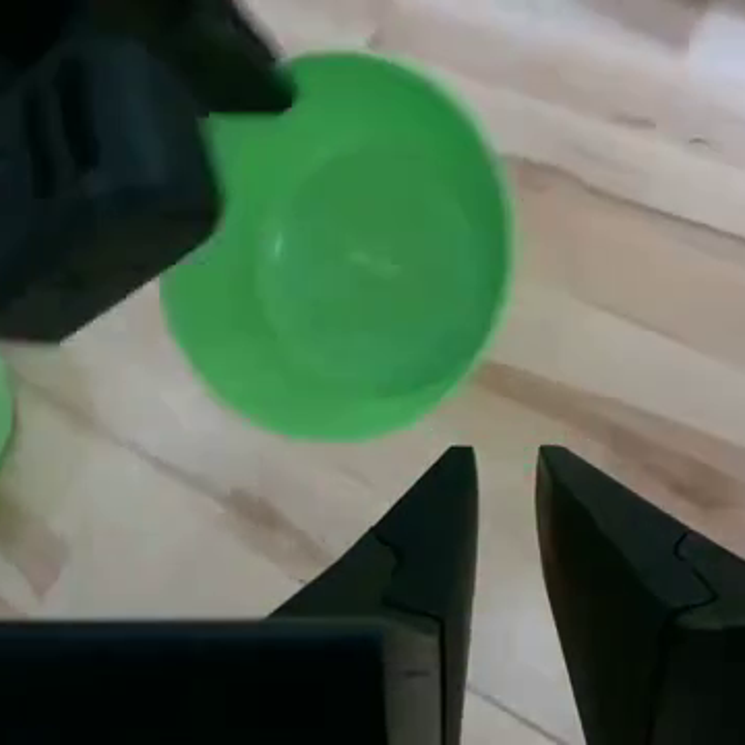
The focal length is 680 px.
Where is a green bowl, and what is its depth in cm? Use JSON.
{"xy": [336, 299], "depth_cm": 25.2}
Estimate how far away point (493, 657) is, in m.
0.290
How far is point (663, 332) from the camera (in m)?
0.304
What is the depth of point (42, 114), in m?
0.108
